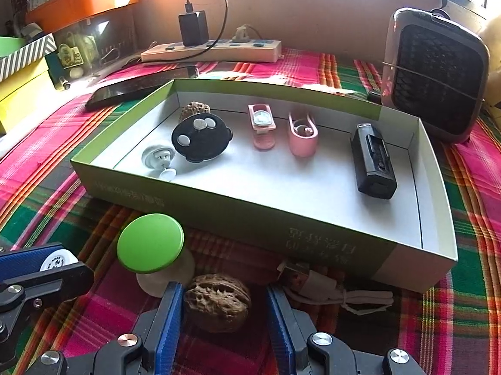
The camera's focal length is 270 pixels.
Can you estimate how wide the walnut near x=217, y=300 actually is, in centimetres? Roughly 2.8 cm.
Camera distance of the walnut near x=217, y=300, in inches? Roughly 4.1 in.
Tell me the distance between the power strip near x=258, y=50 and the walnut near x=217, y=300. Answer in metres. Roughly 0.398 m.
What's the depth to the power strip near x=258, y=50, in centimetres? Roughly 35.2 cm.
